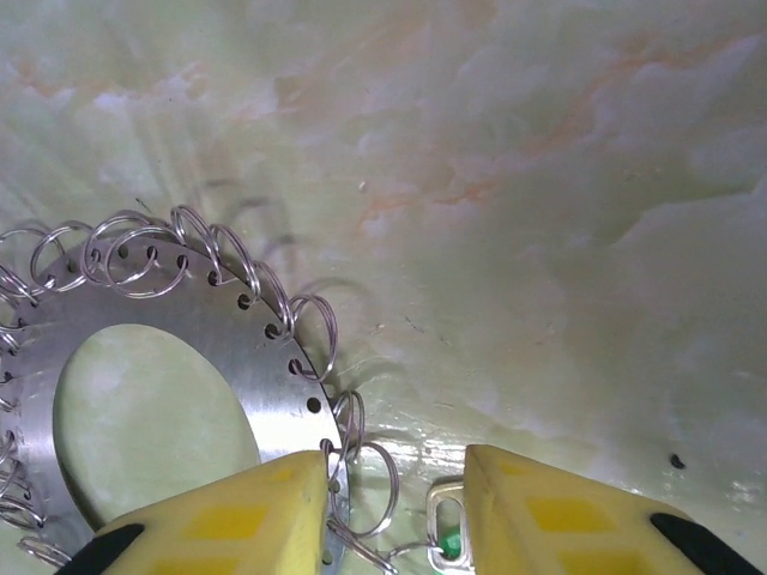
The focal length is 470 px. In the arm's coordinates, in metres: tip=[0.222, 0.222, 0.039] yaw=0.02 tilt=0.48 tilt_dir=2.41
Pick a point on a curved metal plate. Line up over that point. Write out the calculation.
Curved metal plate: pixel (200, 312)
Spot straight below the gripper: (433, 419)
Gap right in the image: about -0.071 m
Gap up in the image: about 0.025 m
Image right, in the arm's axes = (cos(yaw), sin(yaw)) = (cos(0.02), sin(0.02)) = (1.000, 0.020)
Image up, in the arm's axes = (-sin(yaw), cos(yaw)) = (-0.020, 1.000)
Move = gap right * image right + gap up * image up = -0.071 * (1.000, 0.020) + 0.025 * (-0.020, 1.000) = (-0.071, 0.024) m
Goal = tip + move = (0.222, 0.222) + (-0.071, 0.024) = (0.151, 0.246) m
Distance to move = sqrt((-0.071)^2 + 0.024^2) = 0.075 m
Lined up already (within 0.02 m)? 0.075 >= 0.02, so no
